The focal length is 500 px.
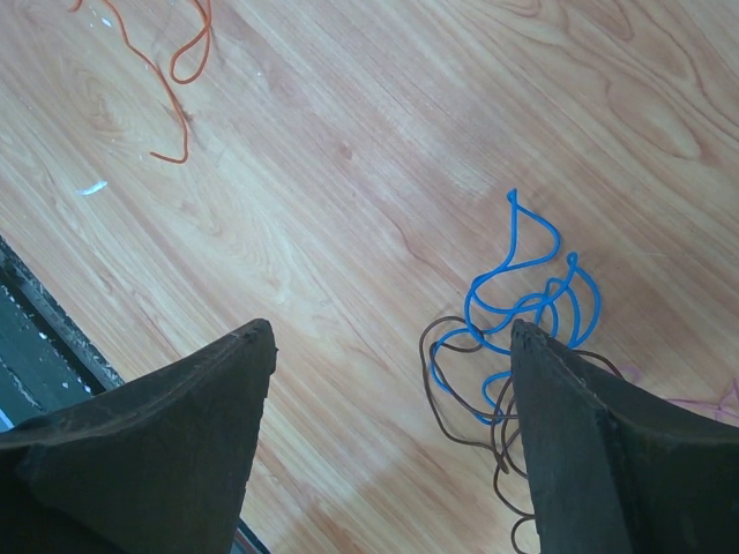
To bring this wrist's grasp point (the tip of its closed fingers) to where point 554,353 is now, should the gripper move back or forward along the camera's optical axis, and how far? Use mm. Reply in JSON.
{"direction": "back", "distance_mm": 42}

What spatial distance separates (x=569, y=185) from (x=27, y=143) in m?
0.371

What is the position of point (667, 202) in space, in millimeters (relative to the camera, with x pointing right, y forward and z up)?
(118, 187, 30)

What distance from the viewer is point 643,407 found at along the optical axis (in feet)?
0.254

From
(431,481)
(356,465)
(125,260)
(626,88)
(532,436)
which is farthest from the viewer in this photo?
(125,260)

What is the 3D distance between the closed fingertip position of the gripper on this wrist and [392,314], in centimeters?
11.1

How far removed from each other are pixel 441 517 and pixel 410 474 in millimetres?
30

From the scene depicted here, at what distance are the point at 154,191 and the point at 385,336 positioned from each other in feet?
0.575

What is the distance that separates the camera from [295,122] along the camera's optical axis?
0.259 meters

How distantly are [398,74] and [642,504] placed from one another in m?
0.207

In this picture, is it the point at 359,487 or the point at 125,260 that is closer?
the point at 359,487

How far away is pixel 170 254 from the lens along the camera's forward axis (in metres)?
0.327

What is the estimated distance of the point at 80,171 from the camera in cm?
34.8

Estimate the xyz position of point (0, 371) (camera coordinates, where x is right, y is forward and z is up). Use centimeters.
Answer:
(-32.2, 45.5, -8.2)

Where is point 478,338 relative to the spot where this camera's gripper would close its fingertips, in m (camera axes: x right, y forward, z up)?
(0.048, 0.088, -0.013)

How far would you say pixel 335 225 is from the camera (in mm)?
263

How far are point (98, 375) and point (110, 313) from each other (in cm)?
7.1

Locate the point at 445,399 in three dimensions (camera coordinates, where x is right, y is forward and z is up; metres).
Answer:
(0.040, 0.259, -0.065)

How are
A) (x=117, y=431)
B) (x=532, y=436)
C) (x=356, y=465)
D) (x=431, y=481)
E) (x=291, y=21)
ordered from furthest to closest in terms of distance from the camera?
(x=356, y=465) > (x=431, y=481) > (x=291, y=21) > (x=532, y=436) > (x=117, y=431)

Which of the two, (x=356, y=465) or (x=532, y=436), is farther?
(x=356, y=465)

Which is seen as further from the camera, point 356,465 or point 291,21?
point 356,465

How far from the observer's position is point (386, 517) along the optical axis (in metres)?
0.299

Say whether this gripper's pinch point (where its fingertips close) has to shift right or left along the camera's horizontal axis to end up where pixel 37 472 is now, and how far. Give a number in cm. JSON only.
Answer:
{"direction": "left", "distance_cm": 4.3}

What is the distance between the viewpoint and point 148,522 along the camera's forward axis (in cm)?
8.2

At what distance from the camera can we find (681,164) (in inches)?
7.13

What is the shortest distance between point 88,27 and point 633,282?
33.9cm

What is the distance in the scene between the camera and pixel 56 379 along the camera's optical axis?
0.426 metres
